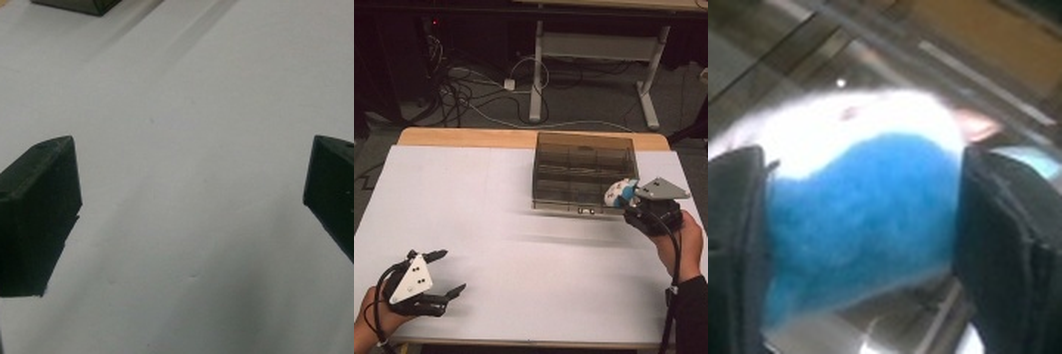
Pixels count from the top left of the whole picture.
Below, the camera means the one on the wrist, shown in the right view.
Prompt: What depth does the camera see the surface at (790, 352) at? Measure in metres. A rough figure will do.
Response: 0.20 m or so.

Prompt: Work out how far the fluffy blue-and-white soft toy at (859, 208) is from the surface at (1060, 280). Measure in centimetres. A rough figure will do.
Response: The distance is about 3 cm.

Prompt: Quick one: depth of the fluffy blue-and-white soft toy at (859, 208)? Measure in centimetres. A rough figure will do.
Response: About 10 cm.

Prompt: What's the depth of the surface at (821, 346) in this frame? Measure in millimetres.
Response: 210 mm from the camera.

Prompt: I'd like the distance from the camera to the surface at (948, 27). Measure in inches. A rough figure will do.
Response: The surface at (948, 27) sits about 10 in away.

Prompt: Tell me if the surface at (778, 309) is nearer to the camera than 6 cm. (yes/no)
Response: no

